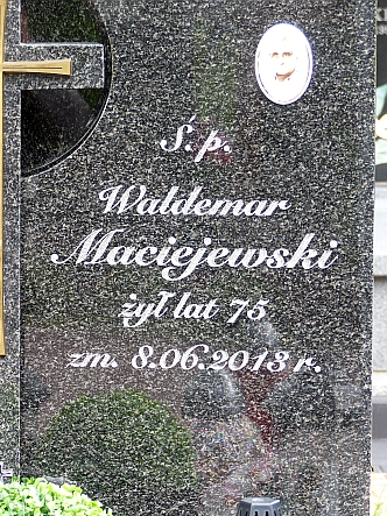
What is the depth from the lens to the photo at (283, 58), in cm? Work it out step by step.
Edge pixels: (283, 23), (283, 105)
Real size across the line of sight ≈ 14.4 cm
Apparent size = 105 - 23 = 82 px
Focal length ≈ 2910 px
Depth = focal length * real size / apparent size = 2910 * 14.4 / 82 = 511.0 cm
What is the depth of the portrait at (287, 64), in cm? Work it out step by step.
Edge pixels: (283, 23), (283, 105)
Real size across the line of sight ≈ 14.4 cm
Apparent size = 105 - 23 = 82 px
Depth = focal length * real size / apparent size = 2910 * 14.4 / 82 = 511.0 cm
